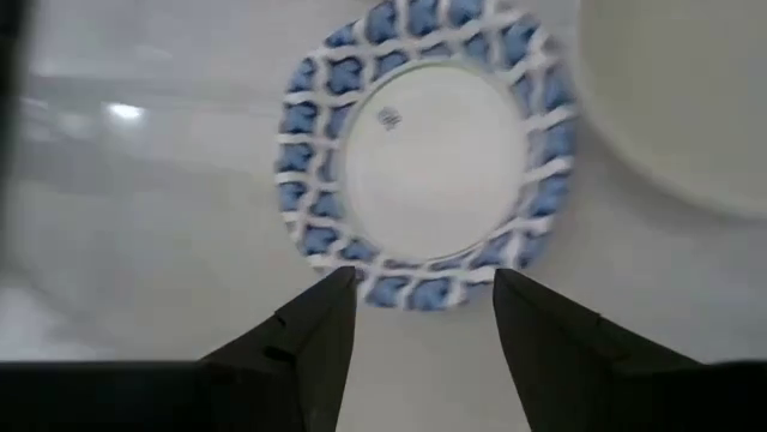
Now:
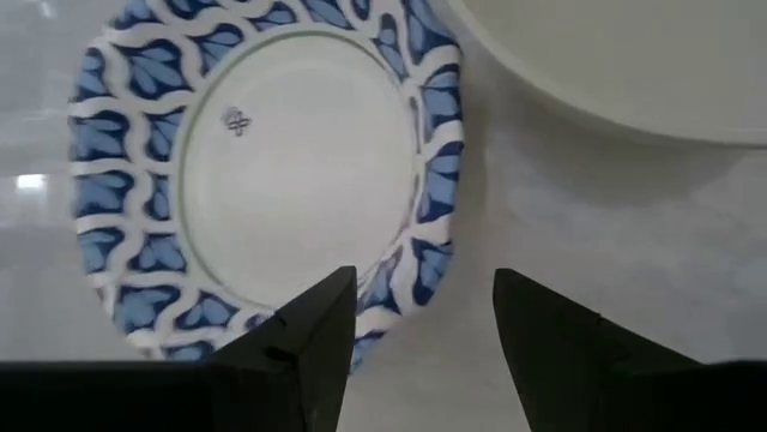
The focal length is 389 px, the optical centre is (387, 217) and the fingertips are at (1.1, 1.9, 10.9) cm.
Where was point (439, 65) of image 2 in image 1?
[562, 117]
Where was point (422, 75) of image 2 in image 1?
[547, 121]
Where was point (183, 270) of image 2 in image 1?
[342, 219]
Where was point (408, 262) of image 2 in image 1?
[516, 243]
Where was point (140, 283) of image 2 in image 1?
[317, 224]
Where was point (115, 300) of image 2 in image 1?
[301, 232]
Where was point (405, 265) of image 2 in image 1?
[514, 244]
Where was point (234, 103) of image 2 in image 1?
[390, 105]
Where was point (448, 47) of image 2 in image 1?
[570, 106]
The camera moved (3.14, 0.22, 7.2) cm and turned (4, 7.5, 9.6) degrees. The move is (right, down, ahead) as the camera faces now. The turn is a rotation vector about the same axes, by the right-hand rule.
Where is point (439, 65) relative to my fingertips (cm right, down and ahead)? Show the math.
Match in image 1: (562, 117)
Lens distortion: small
With the camera's turn undone = (562, 117) rotated by (-4, -7.5, -9.6) degrees = (486, 127)
Disparity in y = 127 − 65 = 62 px
Pixels from centre = 127 − 217 = -90 px
Depth = (focal length × move down − pixels from centre × move ahead) / disparity = (389 × 0.22 − (-90) × 7.2) / 62 = (85.58 − (-648)) / 62 = 733.58 / 62 = 11.8 cm
Right of the camera = (x − centre x) × depth / focal length = (439 − 387) × 11.8 / 389 = 1.6 cm
Down from the camera = (y − centre y) × depth / focal length = (65 − 217) × 11.8 / 389 = -4.6 cm
From the fingertips = (right, down, depth) − fingertips = (1.6, -4.6, 11.8) − (1.1, 1.9, 10.9) = (0.5, -6.5, 0.9) cm
Between the fingers? no
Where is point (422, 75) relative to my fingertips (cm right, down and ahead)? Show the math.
Match in image 1: (547, 121)
Lens distortion: small
With the camera's turn undone = (547, 121) rotated by (-4, -7.5, -9.6) degrees = (474, 133)
Disparity in y = 133 − 75 = 58 px
Pixels from centre = 133 − 217 = -84 px
Depth = (focal length × move down − pixels from centre × move ahead) / disparity = (389 × 0.22 − (-84) × 7.2) / 58 = (85.58 − (-604.8)) / 58 = 690.38 / 58 = 11.9 cm
Right of the camera = (x − centre x) × depth / focal length = (422 − 387) × 11.9 / 389 = 1.1 cm
Down from the camera = (y − centre y) × depth / focal length = (75 − 217) × 11.9 / 389 = -4.3 cm
From the fingertips = (right, down, depth) − fingertips = (1.1, -4.3, 11.9) − (1.1, 1.9, 10.9) = (0.0, -6.2, 1.0) cm
Between the fingers? no
